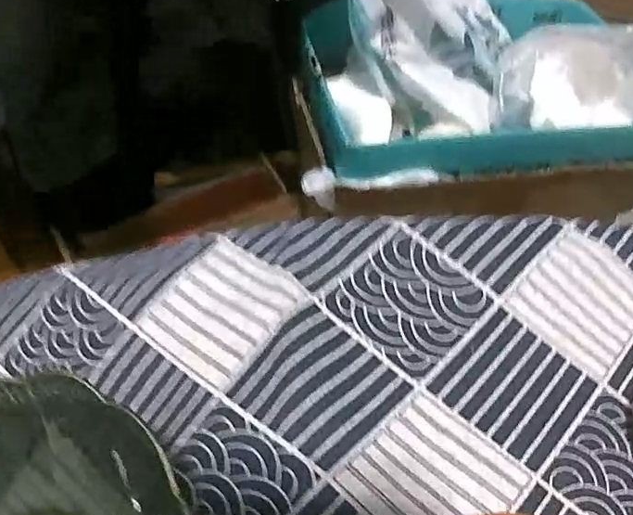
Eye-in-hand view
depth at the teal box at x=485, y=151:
45.5 cm
